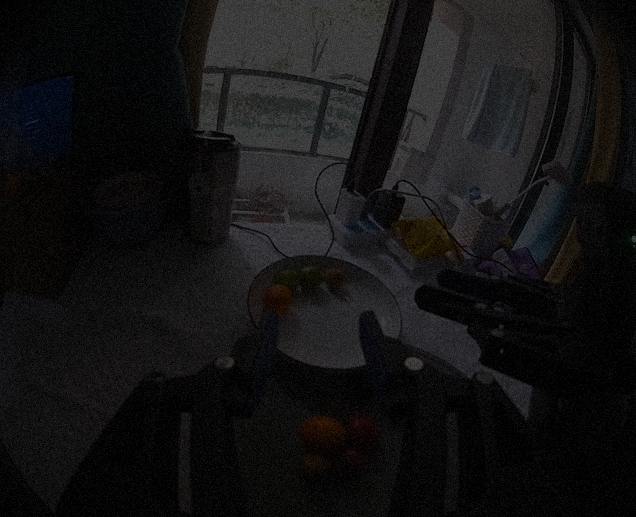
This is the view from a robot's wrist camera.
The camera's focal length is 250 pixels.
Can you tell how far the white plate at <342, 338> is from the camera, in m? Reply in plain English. It's 0.259 metres away.
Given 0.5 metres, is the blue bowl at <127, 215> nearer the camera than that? yes
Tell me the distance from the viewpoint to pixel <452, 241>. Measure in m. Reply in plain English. Approximately 0.395 metres.
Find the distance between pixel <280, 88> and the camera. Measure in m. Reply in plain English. 1.459 metres.
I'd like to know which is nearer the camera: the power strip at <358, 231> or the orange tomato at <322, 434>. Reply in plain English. the orange tomato
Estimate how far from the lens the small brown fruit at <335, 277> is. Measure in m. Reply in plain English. The small brown fruit at <335, 277> sits about 0.315 metres away.
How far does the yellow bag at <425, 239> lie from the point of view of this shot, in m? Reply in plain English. I'd say 0.398 metres.
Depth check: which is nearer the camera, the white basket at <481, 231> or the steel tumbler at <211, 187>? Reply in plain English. the steel tumbler
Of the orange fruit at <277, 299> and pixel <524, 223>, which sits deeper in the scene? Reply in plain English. Pixel <524, 223> sits farther back.
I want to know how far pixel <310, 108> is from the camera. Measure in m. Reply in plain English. That's 1.610 metres.
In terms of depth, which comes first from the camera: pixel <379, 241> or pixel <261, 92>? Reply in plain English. Pretty sure it's pixel <379, 241>.
